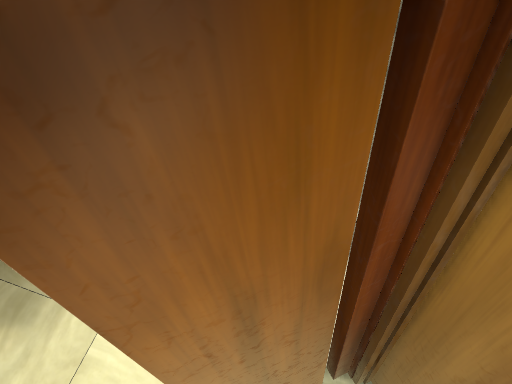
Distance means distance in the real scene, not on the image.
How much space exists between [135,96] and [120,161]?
6.4cm

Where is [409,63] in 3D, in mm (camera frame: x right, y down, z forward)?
(174, -145, 496)

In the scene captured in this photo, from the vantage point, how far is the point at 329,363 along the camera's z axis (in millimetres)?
1763

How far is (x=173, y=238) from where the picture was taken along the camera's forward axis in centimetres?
47.3

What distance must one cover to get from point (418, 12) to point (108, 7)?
325 mm

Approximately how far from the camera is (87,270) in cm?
44.9

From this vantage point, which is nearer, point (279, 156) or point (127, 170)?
point (127, 170)

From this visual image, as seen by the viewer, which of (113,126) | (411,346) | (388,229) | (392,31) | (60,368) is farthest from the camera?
(60,368)

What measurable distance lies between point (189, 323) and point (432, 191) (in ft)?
1.406

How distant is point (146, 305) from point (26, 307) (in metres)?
1.907

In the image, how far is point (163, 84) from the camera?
316 mm

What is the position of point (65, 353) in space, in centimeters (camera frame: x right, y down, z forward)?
(-87.0, 73.7, 200.2)

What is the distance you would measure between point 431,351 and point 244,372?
1.578ft

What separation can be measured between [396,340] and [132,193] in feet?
3.784

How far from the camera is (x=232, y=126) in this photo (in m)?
0.380

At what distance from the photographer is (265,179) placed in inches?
18.25

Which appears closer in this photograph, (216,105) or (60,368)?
(216,105)

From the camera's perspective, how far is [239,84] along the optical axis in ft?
1.139

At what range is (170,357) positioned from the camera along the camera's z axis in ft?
2.441

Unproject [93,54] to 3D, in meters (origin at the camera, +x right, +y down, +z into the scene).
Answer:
(-0.102, -0.087, 0.276)

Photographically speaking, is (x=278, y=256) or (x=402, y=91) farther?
(x=278, y=256)

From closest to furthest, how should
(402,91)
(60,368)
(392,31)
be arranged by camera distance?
(392,31)
(402,91)
(60,368)

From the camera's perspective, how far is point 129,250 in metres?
0.454
